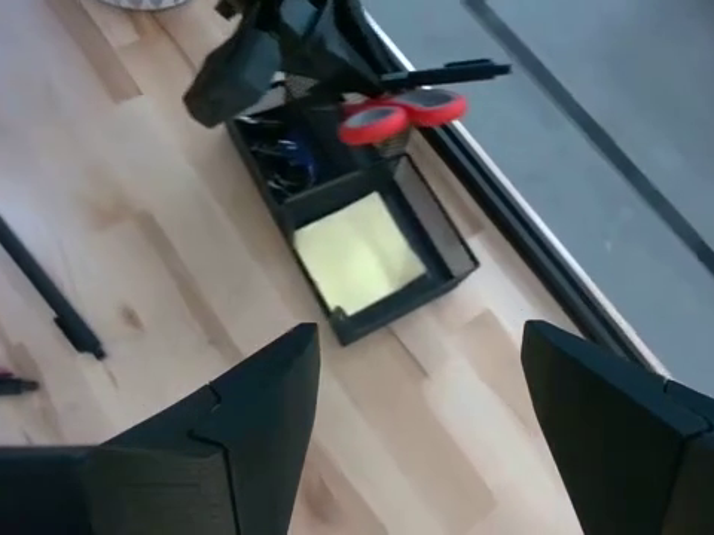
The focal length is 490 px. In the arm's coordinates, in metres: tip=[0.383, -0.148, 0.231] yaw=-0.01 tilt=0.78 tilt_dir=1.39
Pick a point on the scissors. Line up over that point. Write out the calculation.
Scissors: at (423, 106)
Spot straight below the gripper: (347, 432)
Error right in the image ≈ 0.027 m
Error up in the image ≈ 0.169 m
Image right, in the arm's axes = (cos(yaw), sin(yaw)) = (cos(-0.01), sin(-0.01)) = (1.000, -0.010)
Image up, in the arm's axes = (-sin(yaw), cos(yaw)) = (0.010, 1.000)
Move = error right · image right + error up · image up = 0.027 · (1.000, -0.010) + 0.169 · (0.010, 1.000) = (0.029, 0.169) m
Goal = tip + move = (0.383, -0.148) + (0.029, 0.169) = (0.412, 0.021) m
Distance to move = √(0.029² + 0.169²) = 0.171 m
Already lined up (within 0.02 m)? 0.171 ≥ 0.02, so no
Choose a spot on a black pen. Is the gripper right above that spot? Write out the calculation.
Black pen: at (69, 321)
Spot straight below the gripper: (347, 432)
Error right in the image ≈ -0.186 m
Error up in the image ≈ 0.065 m
Image right, in the arm's axes = (cos(yaw), sin(yaw)) = (cos(-0.01), sin(-0.01)) = (1.000, -0.010)
Image up, in the arm's axes = (-sin(yaw), cos(yaw)) = (0.010, 1.000)
Move = error right · image right + error up · image up = -0.186 · (1.000, -0.010) + 0.065 · (0.010, 1.000) = (-0.185, 0.067) m
Goal = tip + move = (0.383, -0.148) + (-0.185, 0.067) = (0.198, -0.081) m
Distance to move = √((-0.185)² + 0.067²) = 0.197 m
Lined up (within 0.02 m)? 0.197 ≥ 0.02, so no
